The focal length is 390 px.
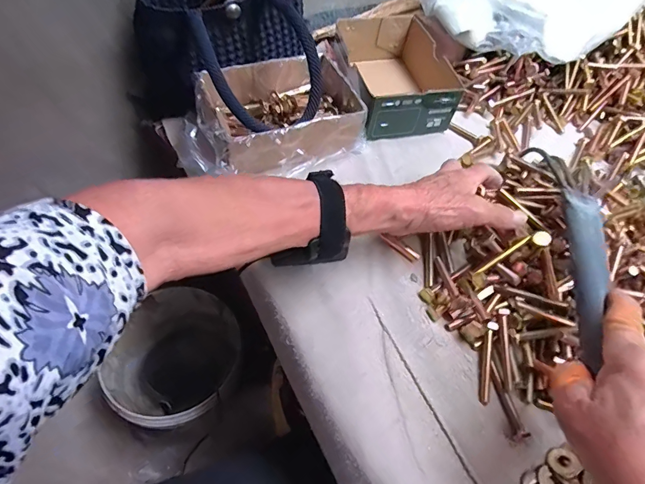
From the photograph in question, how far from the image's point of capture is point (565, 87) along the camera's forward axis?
0.548 metres

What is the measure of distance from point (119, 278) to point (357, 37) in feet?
1.642

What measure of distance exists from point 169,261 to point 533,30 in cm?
53.7

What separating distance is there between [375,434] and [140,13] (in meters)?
0.455

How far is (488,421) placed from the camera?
309 mm

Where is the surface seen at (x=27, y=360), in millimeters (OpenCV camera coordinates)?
(-109, 44, 144)

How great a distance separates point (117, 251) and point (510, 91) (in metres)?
0.547

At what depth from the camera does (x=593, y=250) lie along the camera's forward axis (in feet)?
1.003

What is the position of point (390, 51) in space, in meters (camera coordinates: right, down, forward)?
(0.102, -0.287, 0.586)

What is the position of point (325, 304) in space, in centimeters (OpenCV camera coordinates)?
(0.2, 5.6, 34.6)

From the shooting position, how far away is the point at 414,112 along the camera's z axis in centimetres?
47.4

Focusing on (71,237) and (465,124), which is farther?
(465,124)

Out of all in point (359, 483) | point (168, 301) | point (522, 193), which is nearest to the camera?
point (359, 483)

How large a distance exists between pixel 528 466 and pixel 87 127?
0.627 meters

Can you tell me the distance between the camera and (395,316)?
13.63 inches

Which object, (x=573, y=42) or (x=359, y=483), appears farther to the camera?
(x=573, y=42)

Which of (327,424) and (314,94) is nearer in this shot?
(327,424)

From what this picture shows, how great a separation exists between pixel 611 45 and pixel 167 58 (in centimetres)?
59.7

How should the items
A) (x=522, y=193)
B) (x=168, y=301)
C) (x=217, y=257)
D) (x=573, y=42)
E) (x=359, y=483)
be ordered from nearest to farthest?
(x=217, y=257), (x=359, y=483), (x=522, y=193), (x=573, y=42), (x=168, y=301)

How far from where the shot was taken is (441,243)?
1.316ft

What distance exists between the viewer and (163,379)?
2.725ft

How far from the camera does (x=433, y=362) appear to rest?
0.329 meters

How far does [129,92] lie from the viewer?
1.627 feet
